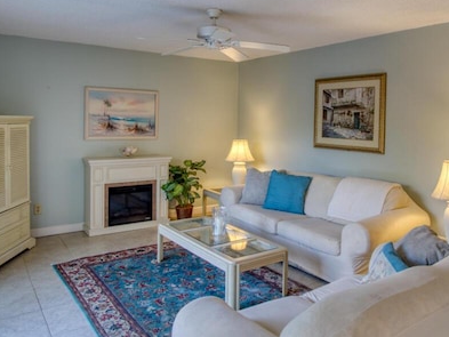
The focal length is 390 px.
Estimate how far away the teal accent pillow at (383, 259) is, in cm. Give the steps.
Endpoints: (363, 279), (406, 263)
Physical size ≈ 25.3 cm
Size in pixels = √((406 - 363)² + (279 - 263)²) = 46 px
Distance = focal length · physical size / size in pixels = 390 · 25.3 / 46 = 214.5 cm
